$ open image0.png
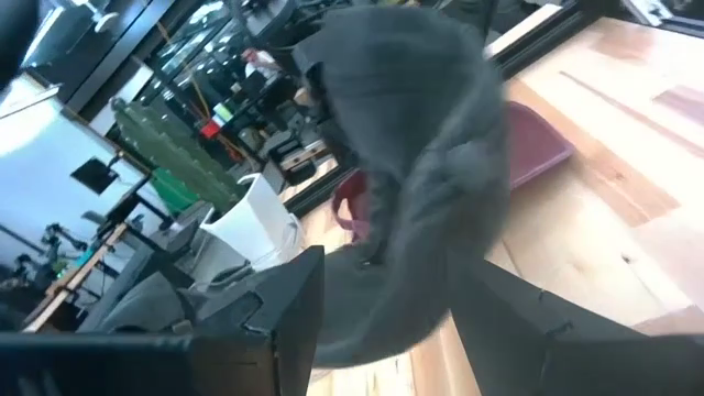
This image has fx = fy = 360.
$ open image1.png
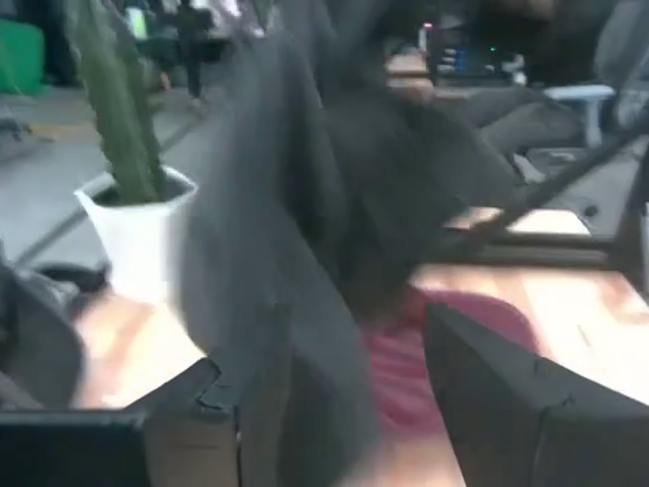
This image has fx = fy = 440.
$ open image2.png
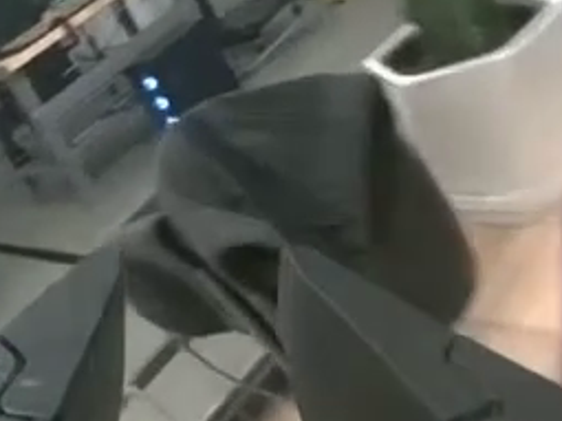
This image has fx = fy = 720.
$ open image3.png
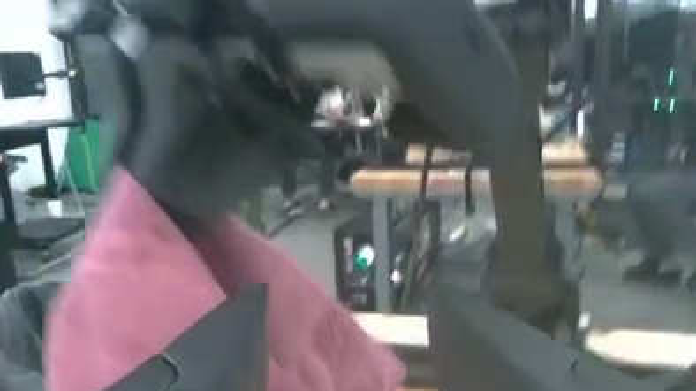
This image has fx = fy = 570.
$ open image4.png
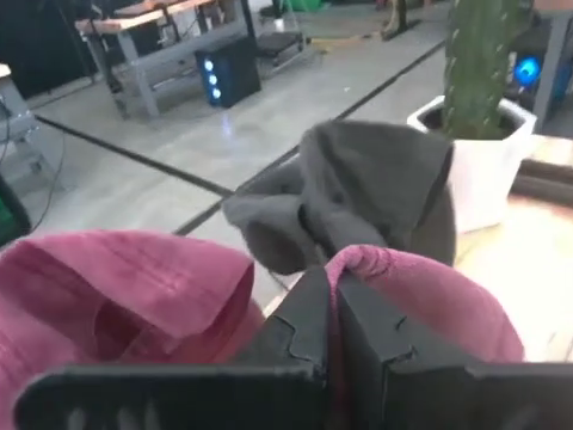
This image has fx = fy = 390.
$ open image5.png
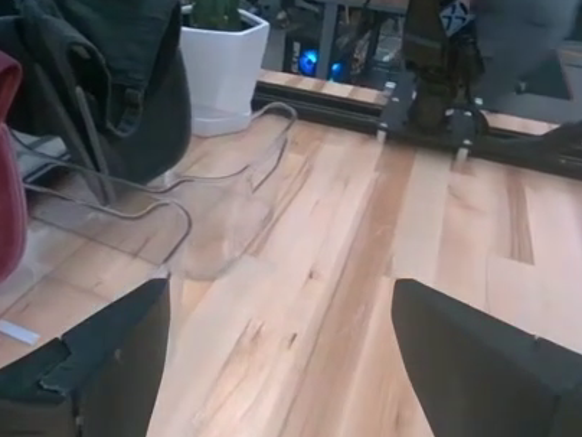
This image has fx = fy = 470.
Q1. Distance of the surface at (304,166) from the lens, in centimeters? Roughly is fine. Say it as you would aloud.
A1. Fifty-nine centimetres.

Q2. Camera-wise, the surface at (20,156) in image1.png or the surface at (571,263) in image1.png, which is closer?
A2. The surface at (571,263) in image1.png.

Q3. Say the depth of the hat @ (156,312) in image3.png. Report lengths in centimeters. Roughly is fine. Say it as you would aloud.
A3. Fourteen centimetres.

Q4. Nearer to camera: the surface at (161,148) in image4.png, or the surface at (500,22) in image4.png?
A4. The surface at (500,22) in image4.png.

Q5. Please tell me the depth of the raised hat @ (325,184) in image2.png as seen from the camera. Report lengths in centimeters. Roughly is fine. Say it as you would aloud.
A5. Forty-seven centimetres.

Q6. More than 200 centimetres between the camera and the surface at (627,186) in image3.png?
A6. Yep.

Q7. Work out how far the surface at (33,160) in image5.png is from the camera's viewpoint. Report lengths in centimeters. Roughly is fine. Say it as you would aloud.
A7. Forty-seven centimetres.

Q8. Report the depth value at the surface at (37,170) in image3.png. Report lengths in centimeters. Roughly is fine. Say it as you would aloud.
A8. Four hundred forty centimetres.

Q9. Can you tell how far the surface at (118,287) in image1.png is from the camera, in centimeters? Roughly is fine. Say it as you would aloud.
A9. Fifty-nine centimetres.

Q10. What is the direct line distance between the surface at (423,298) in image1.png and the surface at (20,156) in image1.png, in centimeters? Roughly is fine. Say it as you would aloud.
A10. Four hundred ten centimetres.

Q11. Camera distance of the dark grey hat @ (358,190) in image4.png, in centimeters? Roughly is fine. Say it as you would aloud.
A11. Thirty-eight centimetres.

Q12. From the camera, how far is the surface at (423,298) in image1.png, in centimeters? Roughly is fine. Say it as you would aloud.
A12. Forty-nine centimetres.

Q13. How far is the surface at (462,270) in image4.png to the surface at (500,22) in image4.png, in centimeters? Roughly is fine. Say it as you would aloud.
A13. Twenty-seven centimetres.

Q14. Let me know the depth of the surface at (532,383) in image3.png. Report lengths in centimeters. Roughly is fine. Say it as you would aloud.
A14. Seven centimetres.

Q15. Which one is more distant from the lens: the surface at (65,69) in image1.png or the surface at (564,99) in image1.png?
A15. The surface at (65,69) in image1.png.

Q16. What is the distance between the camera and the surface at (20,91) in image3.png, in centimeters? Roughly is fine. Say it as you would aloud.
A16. Three hundred eighty-nine centimetres.

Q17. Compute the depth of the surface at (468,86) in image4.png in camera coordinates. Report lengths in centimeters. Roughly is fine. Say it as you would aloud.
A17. Forty-three centimetres.

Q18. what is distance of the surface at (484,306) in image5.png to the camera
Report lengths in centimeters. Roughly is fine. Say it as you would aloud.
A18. Forty-two centimetres.

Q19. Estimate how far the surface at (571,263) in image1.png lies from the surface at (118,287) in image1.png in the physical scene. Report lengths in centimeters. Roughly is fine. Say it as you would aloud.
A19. Sixty-four centimetres.

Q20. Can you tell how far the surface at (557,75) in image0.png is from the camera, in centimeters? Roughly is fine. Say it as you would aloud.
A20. Fifty centimetres.

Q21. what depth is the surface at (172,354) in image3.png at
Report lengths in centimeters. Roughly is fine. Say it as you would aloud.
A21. Seven centimetres.

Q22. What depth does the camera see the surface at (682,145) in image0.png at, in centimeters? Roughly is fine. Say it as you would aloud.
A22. Thirty-one centimetres.

